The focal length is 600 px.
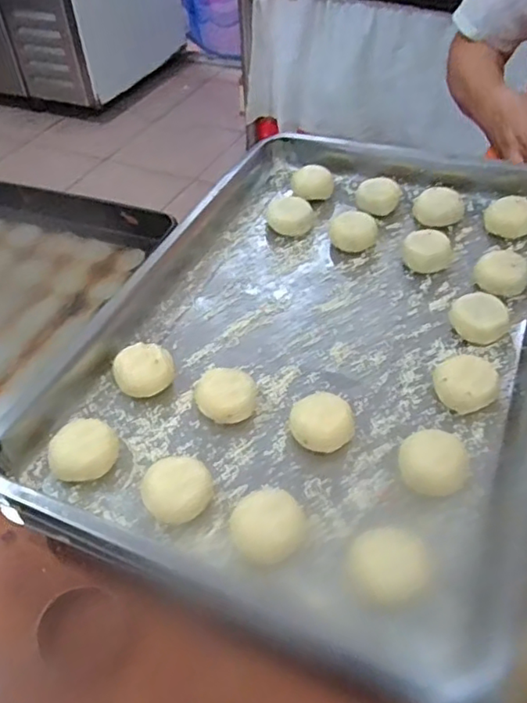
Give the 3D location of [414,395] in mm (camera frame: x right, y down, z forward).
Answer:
(135, 40, 544)

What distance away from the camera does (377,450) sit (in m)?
0.502

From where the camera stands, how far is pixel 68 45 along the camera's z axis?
8.083 ft

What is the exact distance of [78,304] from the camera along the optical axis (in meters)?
0.838

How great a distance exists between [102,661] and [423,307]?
1.423 feet

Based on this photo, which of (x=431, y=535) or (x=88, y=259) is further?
(x=88, y=259)

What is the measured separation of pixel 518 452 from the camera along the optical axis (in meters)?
0.479

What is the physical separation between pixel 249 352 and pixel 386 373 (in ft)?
0.433

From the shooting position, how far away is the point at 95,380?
0.553 meters

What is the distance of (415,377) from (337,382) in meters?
0.072

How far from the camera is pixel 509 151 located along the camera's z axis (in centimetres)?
81.0

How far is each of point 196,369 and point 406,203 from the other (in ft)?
1.257

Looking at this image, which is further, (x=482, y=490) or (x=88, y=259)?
(x=88, y=259)

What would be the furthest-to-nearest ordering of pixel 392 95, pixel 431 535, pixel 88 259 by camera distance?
pixel 392 95
pixel 88 259
pixel 431 535

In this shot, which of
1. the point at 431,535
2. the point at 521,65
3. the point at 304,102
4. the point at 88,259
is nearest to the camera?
the point at 431,535

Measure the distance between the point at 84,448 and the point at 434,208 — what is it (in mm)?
495

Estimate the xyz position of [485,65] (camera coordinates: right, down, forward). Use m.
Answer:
(0.319, -0.411, 0.882)

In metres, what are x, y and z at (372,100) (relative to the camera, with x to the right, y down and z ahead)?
(0.370, -0.851, 2.072)

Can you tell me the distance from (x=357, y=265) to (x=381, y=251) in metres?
0.037

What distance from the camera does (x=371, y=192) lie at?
739 millimetres

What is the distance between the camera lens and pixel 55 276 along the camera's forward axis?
891 mm

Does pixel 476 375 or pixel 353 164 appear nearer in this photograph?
pixel 476 375

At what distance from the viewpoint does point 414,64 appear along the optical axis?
6.157ft
